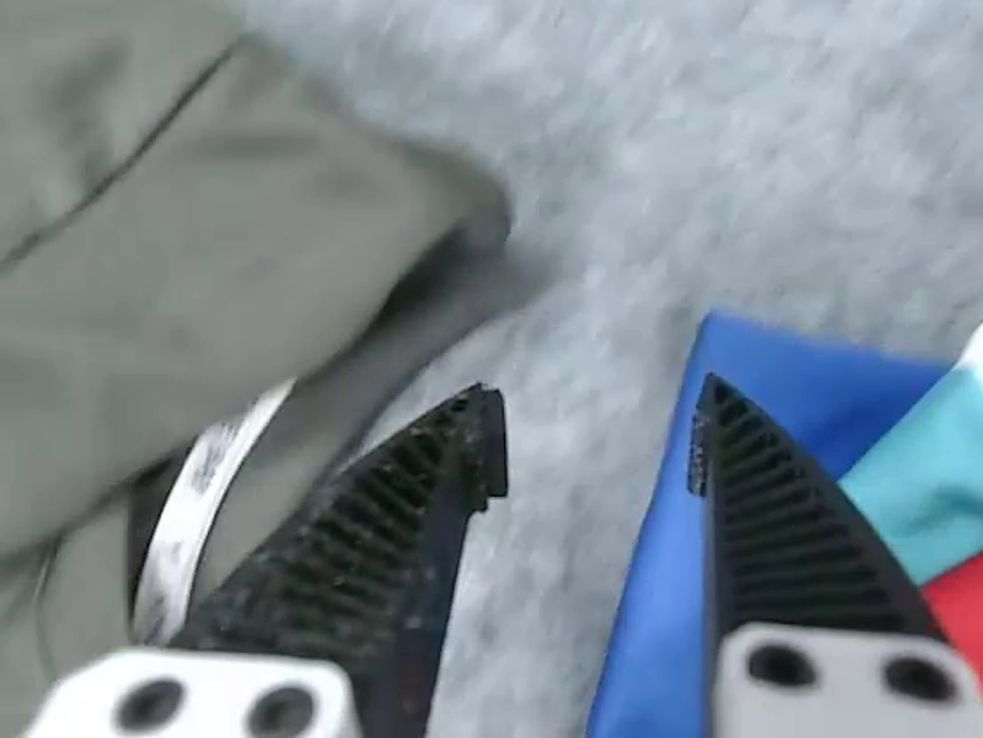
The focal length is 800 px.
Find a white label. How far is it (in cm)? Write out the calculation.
Position in the image: (204, 499)
Edge pixels: (141, 634), (243, 413)
Size in pixels = √((243 - 141)² + (634 - 413)²) = 243 px
True size ≈ 5.1 cm
Depth = focal length · true size / size in pixels = 800 · 5.1 / 243 = 16.8 cm
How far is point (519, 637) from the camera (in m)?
0.180
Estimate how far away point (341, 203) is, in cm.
16.8
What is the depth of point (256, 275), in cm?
16.9
